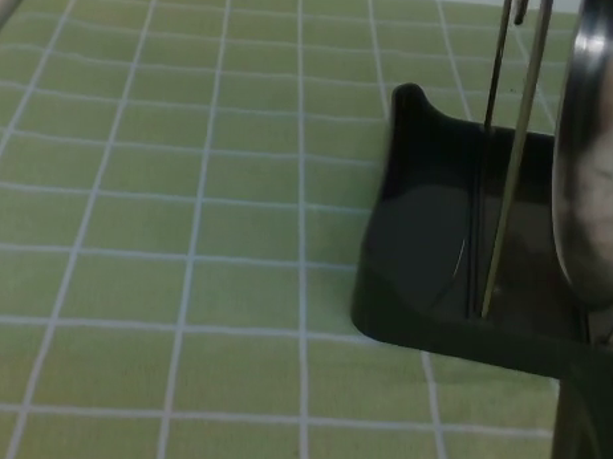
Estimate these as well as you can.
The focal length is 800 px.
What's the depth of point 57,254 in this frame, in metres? 0.361
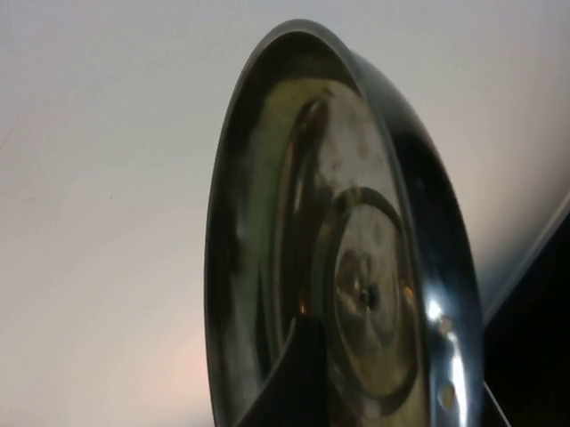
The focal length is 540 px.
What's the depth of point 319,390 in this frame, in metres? 0.082
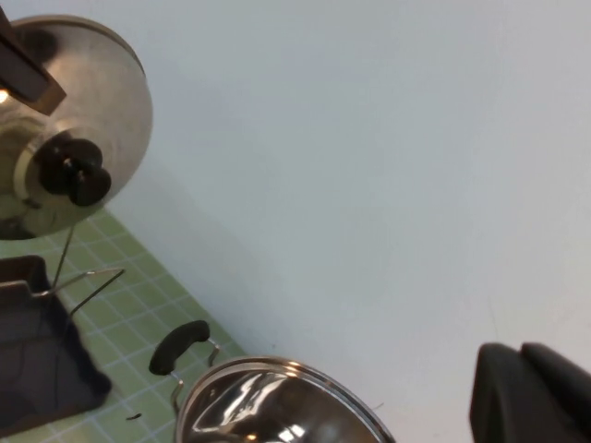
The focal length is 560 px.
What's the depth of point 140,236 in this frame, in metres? 0.853
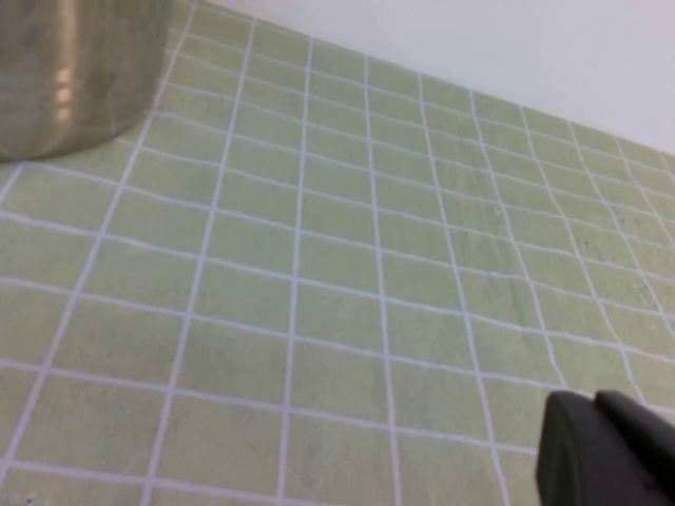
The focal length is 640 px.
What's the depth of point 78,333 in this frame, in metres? 0.280
